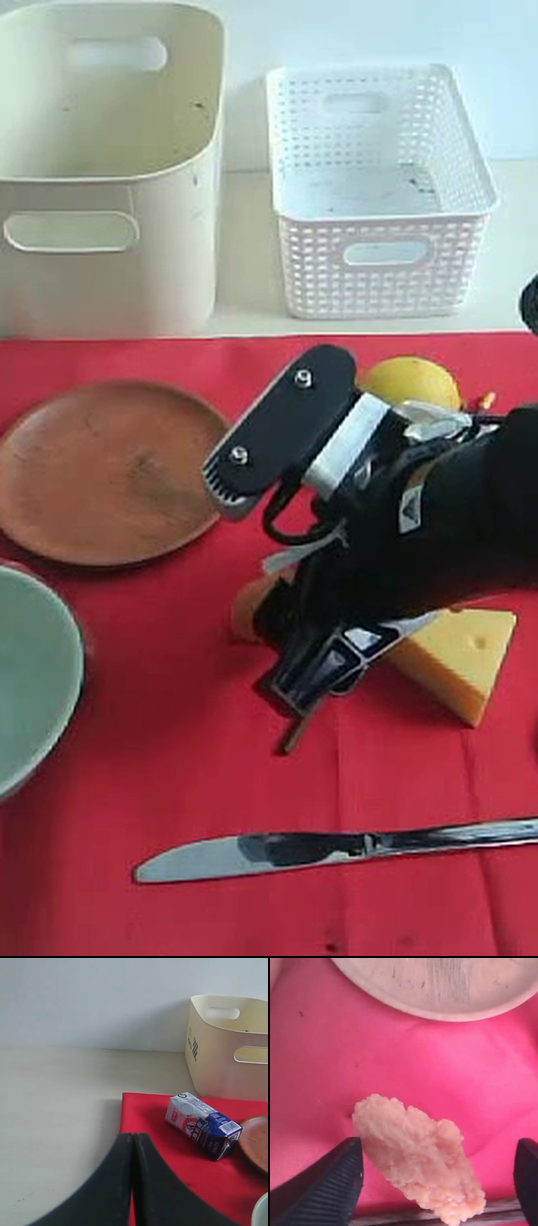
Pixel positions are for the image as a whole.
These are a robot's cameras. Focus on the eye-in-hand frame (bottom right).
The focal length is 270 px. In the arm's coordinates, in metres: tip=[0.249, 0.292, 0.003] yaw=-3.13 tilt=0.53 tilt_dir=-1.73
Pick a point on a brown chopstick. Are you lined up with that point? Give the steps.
Brown chopstick: at (387, 1216)
Where the gripper would land: (441, 1158)
Error right in the image ≈ -0.023 m
Error up in the image ≈ -0.029 m
Image right, in the arm's axes = (cos(yaw), sin(yaw)) = (cos(-3.13), sin(-3.13)) = (-1.000, -0.012)
Image up, in the arm's axes = (-sin(yaw), cos(yaw)) = (0.012, -1.000)
Move = error right * image right + error up * image up = -0.023 * (-1.000, -0.012) + (-0.029) * (0.012, -1.000) = (0.023, 0.029) m
Goal = tip + move = (0.249, 0.292) + (0.023, 0.029) = (0.272, 0.321) m
Length of the move = sqrt(0.023^2 + 0.029^2) = 0.037 m
Lined up (within 0.02 m)? 0.037 >= 0.02, so no
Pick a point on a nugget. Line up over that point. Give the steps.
Nugget: at (417, 1159)
Where the gripper would land: (441, 1158)
Error right in the image ≈ -0.011 m
Error up in the image ≈ 0.000 m
Image right, in the arm's axes = (cos(yaw), sin(yaw)) = (cos(-3.13), sin(-3.13)) = (-1.000, -0.012)
Image up, in the arm's axes = (-sin(yaw), cos(yaw)) = (0.012, -1.000)
Move = error right * image right + error up * image up = -0.011 * (-1.000, -0.012) + 0.000 * (0.012, -1.000) = (0.011, 0.000) m
Goal = tip + move = (0.249, 0.292) + (0.011, 0.000) = (0.260, 0.292) m
Length of the move = sqrt(0.011^2 + 0.000^2) = 0.011 m
Lined up already (within 0.02 m)? 0.011 < 0.02, so yes
